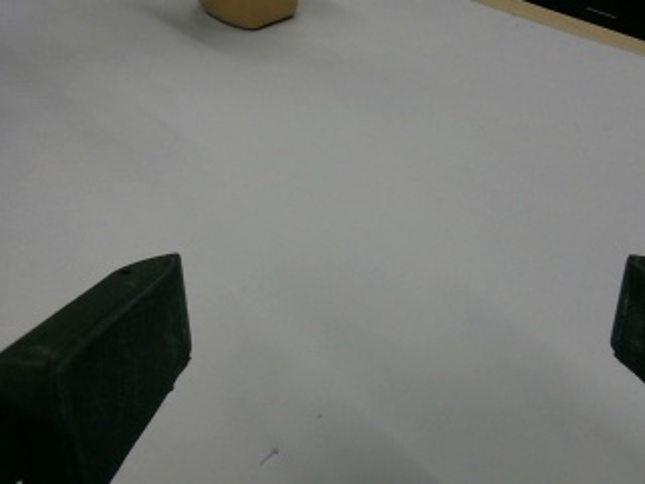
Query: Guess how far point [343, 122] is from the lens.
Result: 25.6 centimetres
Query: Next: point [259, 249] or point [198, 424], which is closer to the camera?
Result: point [198, 424]
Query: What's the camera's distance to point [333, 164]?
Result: 23.0 centimetres
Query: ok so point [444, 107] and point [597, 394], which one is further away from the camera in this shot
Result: point [444, 107]
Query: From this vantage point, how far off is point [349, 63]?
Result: 30.7 centimetres
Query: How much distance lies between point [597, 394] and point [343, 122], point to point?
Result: 18.6 centimetres
